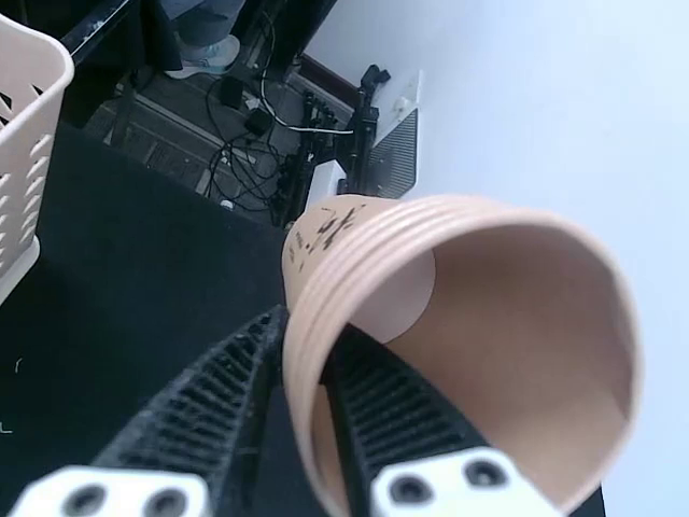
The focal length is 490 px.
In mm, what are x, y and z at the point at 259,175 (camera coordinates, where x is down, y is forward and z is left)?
(-239, 1477, 240)

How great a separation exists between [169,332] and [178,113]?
123.1 centimetres

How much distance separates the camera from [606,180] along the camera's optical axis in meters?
0.773

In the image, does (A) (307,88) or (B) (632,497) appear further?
(A) (307,88)

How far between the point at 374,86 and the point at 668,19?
37.90 inches

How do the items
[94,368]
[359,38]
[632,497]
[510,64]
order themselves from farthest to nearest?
1. [359,38]
2. [510,64]
3. [632,497]
4. [94,368]

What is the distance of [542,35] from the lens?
1010 millimetres

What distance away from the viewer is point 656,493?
0.563 m

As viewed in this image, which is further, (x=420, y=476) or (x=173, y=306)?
(x=173, y=306)

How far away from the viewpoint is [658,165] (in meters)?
0.710

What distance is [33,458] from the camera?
25.9cm

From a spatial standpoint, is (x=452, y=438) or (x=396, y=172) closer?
(x=452, y=438)

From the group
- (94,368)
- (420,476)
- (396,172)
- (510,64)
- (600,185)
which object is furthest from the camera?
(396,172)

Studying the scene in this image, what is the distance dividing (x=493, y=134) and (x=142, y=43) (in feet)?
2.271

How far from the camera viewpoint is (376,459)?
0.087 m

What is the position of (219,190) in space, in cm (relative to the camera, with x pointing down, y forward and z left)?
(-18.0, 137.4, 33.8)

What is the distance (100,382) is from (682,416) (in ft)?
2.044

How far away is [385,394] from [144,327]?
25.8 centimetres

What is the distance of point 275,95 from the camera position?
5.414 ft

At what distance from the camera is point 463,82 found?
47.25 inches

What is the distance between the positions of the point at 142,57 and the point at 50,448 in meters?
0.705

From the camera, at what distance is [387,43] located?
1.581 meters

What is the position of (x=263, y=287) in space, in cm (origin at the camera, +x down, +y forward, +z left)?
(2.6, 38.1, 6.0)
